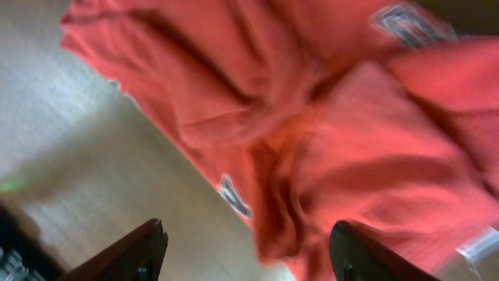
where's the orange-red garment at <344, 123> from the tool tip, lateral vertical and depth
Answer in m. Reply in plain English. To bring the fingertips to the orange-red garment, the gripper must move 0.068 metres to the right, 0.007 metres up and 0.096 metres forward.
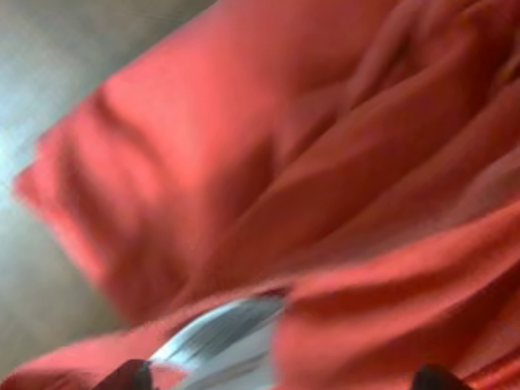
where's the orange-red garment at <519, 29> from the tool tip, lateral vertical and depth
Answer in m. Reply in plain English. To bring the fingertips to the orange-red garment at <519, 29>, the gripper must move 0.075 metres to the right, 0.051 metres up and 0.099 metres forward.
